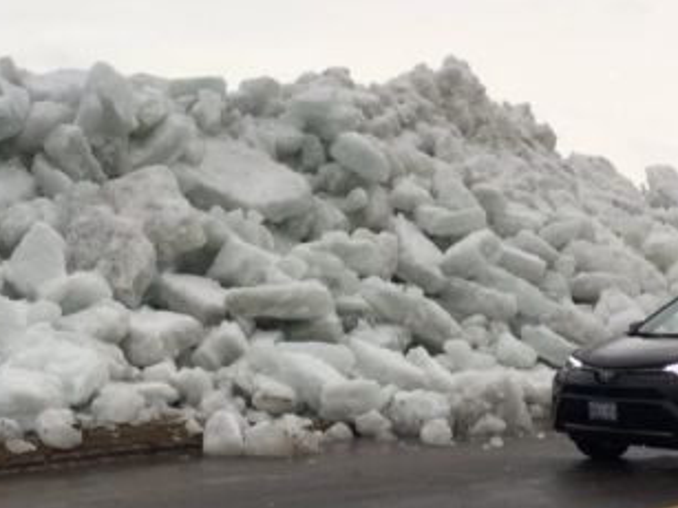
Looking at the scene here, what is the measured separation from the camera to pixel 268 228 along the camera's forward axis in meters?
20.7

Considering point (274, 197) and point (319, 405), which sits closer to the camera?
point (319, 405)

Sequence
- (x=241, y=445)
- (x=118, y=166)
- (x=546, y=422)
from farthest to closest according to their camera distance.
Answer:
(x=118, y=166) > (x=546, y=422) > (x=241, y=445)

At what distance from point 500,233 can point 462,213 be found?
6.83ft

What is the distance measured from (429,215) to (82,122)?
20.3 feet

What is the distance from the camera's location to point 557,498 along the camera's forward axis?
1029 cm

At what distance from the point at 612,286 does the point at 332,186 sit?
5397mm

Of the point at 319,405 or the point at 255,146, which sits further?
the point at 255,146

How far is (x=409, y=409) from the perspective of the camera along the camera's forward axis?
15051 mm

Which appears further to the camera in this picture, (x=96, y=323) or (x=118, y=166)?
(x=118, y=166)

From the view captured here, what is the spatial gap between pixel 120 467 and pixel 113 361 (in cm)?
268

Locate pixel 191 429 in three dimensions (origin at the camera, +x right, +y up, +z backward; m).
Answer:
(-1.58, -1.87, -13.97)

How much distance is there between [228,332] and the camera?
1627 centimetres

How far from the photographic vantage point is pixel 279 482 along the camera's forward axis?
37.0ft

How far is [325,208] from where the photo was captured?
21.5m

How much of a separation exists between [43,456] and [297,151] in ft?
37.6

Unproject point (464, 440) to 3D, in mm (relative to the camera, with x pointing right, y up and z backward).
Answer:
(1404, -2089, -14825)

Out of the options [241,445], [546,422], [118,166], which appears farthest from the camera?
[118,166]

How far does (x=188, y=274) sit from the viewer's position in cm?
1846

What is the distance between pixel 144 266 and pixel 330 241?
145 inches

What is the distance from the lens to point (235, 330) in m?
16.4

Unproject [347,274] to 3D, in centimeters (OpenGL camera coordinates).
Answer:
(13, -31, -1944)

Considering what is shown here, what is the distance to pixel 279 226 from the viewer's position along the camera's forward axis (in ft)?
69.2
